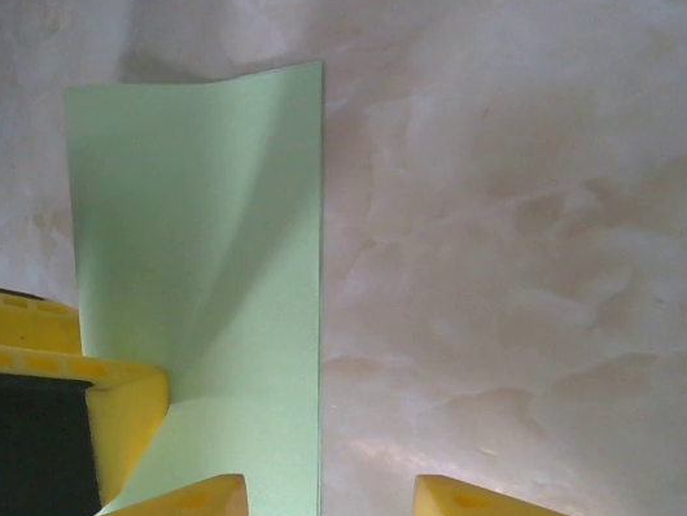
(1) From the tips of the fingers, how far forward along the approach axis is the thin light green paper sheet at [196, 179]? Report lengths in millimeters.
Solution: ~91 mm
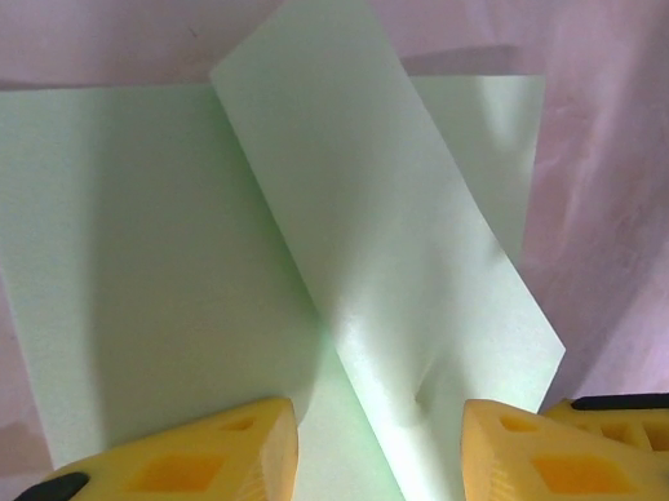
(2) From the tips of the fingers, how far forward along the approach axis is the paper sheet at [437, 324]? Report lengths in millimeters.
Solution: ~22 mm
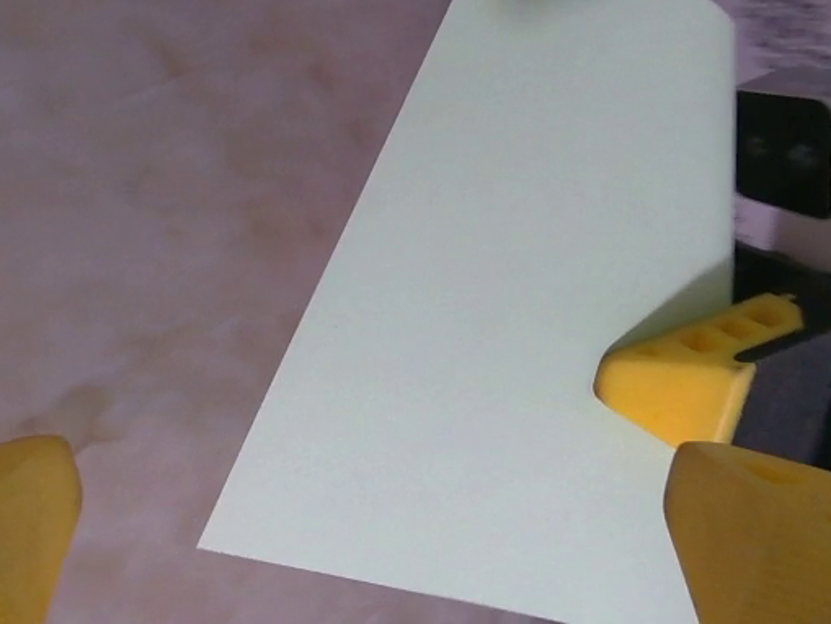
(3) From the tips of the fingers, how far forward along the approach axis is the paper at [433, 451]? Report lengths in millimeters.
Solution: ~71 mm
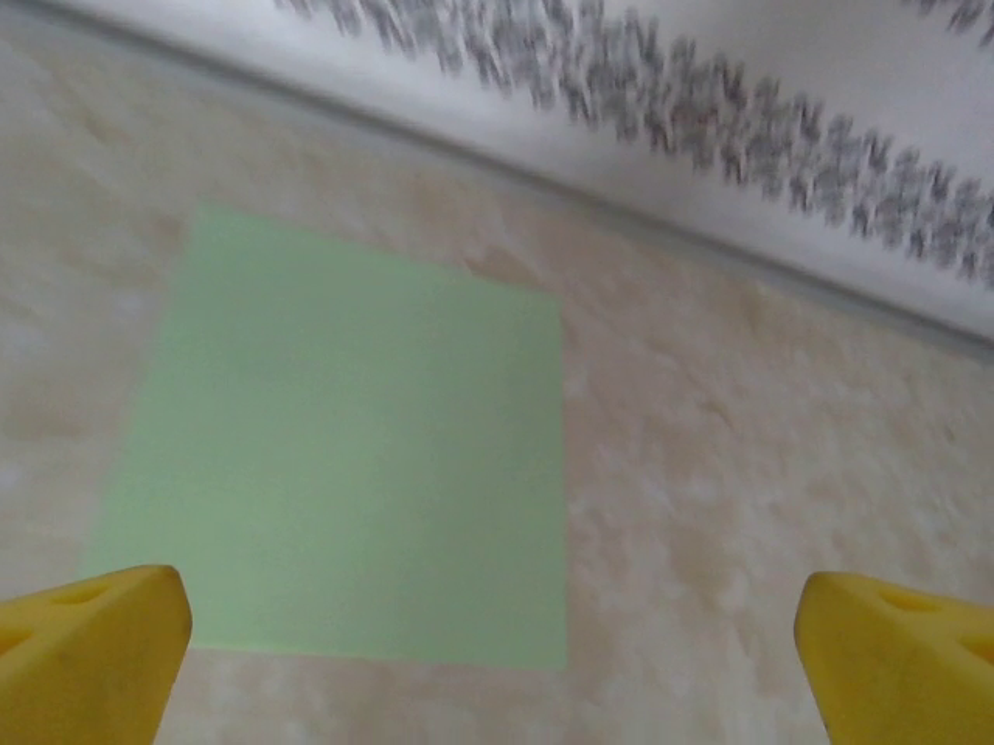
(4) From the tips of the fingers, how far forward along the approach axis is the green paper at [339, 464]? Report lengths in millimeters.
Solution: ~153 mm
